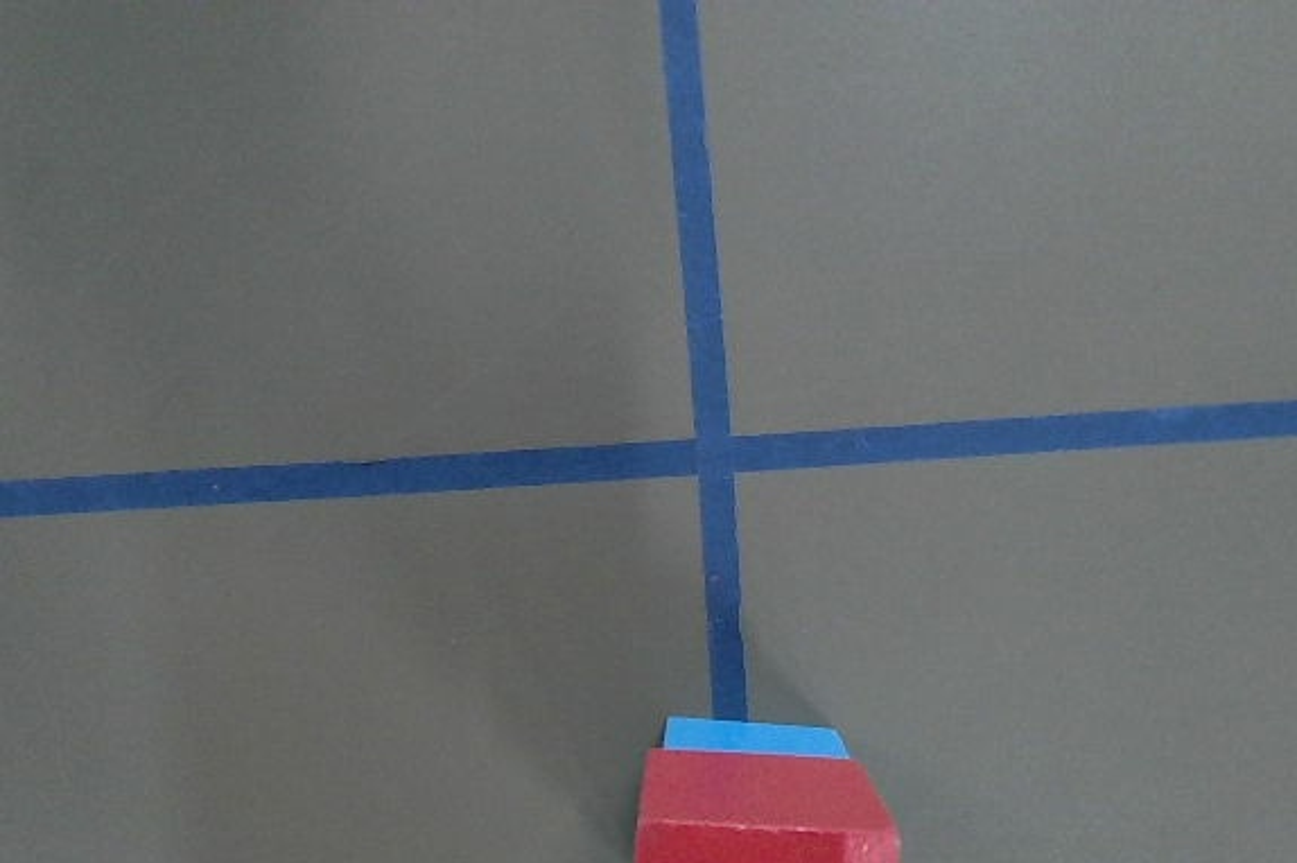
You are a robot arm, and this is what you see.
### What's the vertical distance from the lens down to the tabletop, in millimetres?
~288 millimeters

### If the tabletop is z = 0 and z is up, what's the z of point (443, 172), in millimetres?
~0 millimeters

